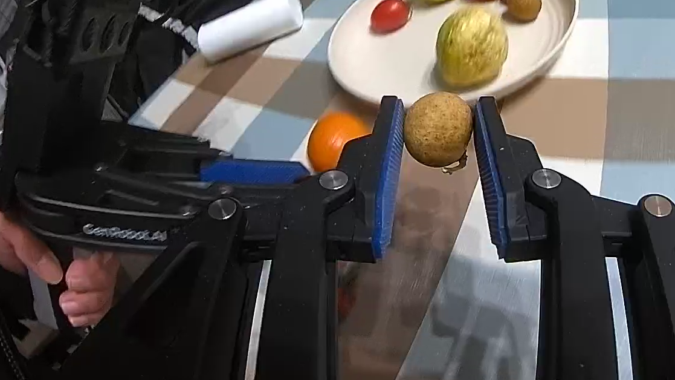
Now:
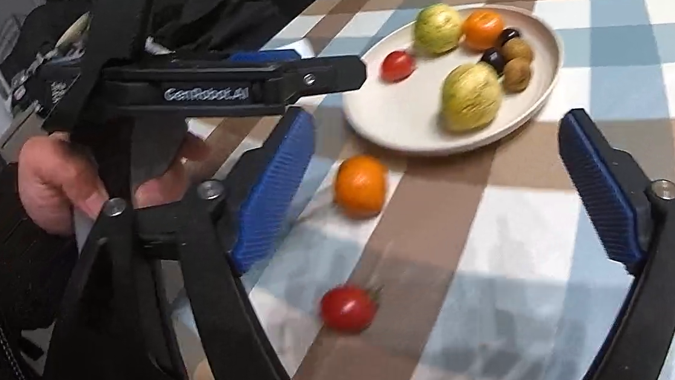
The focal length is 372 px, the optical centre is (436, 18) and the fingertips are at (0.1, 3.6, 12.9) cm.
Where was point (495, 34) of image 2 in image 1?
out of view
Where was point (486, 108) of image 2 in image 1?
[491, 58]
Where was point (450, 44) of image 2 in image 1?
out of view
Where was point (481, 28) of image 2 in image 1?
out of view
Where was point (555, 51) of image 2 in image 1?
[568, 0]
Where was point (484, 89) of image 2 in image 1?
[488, 36]
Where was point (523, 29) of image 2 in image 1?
out of view
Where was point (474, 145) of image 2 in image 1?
[476, 101]
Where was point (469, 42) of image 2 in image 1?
out of view
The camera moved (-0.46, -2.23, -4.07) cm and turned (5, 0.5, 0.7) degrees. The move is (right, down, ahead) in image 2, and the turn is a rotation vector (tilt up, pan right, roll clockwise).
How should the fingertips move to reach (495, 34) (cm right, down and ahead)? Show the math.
Same point in image 1: out of view, so can't triangulate
Depth by eye ≈ 37.1 cm
Right of the camera = (x - centre x) · depth / focal length = (495 - 436) · 37.1 / 372 = 5.9 cm
Down from the camera = (y - centre y) · depth / focal length = (34 - 18) · 37.1 / 372 = 1.6 cm
From the fingertips = (right, down, depth) - fingertips = (5.9, 1.6, 37.1) - (0.1, 3.6, 12.9) = (5.8, -2.0, 24.2) cm
Between the fingers? no
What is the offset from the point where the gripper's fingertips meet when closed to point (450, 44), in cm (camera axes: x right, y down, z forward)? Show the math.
Same point in image 1: out of view, so can't triangulate
Depth by eye ≈ 38.8 cm
Right of the camera = (x - centre x) · depth / focal length = (450 - 436) · 38.8 / 372 = 1.5 cm
Down from the camera = (y - centre y) · depth / focal length = (44 - 18) · 38.8 / 372 = 2.7 cm
From the fingertips = (right, down, depth) - fingertips = (1.5, 2.7, 38.8) - (0.1, 3.6, 12.9) = (1.4, -0.9, 25.9) cm
Between the fingers? no
